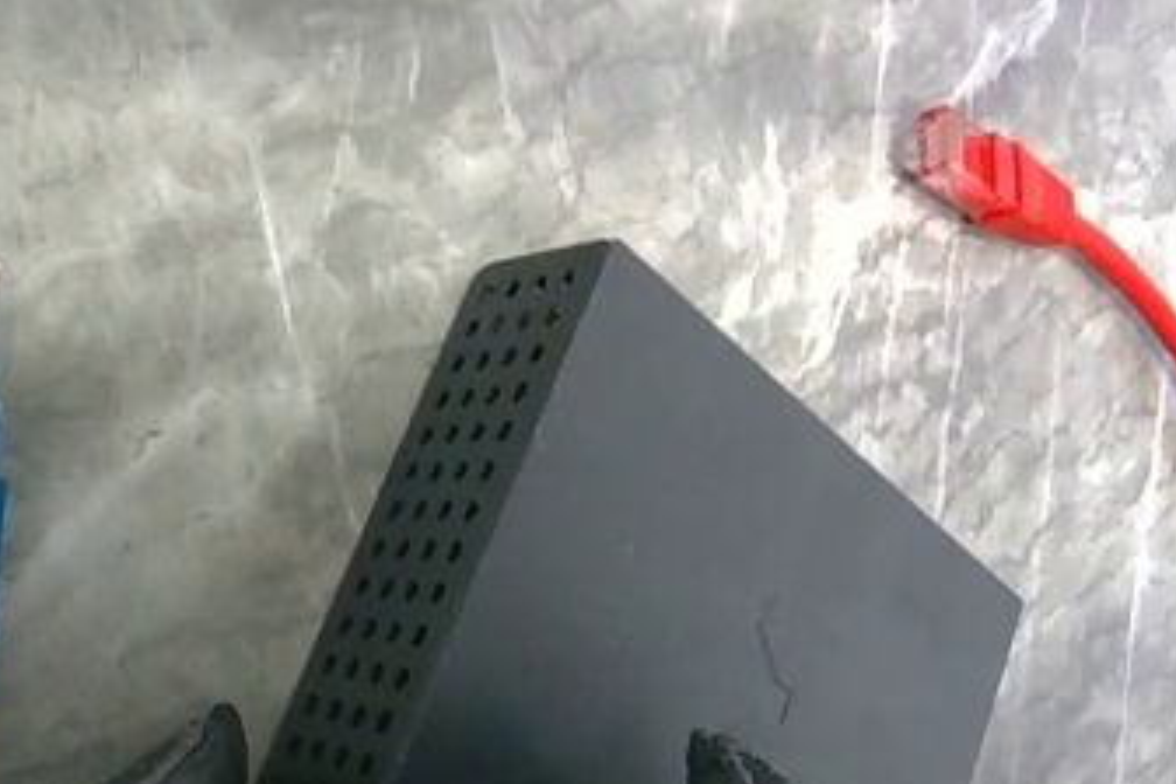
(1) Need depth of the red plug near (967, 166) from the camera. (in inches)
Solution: 9.0 inches.
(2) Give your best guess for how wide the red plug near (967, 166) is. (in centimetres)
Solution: 1.6 centimetres.
